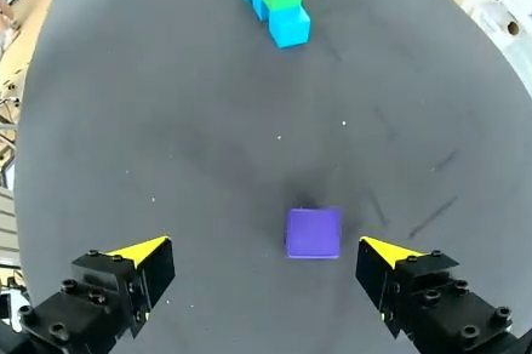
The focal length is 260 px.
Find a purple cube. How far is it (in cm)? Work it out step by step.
Location: (315, 232)
Edge pixels: (286, 233), (341, 233)
Apparent size = 341 - 286 = 55 px
Physical size ≈ 3.2 cm
Depth = focal length × physical size / apparent size = 260 × 3.2 / 55 = 15.1 cm
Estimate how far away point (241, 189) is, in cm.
18.3
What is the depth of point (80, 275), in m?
0.06
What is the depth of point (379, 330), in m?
0.14
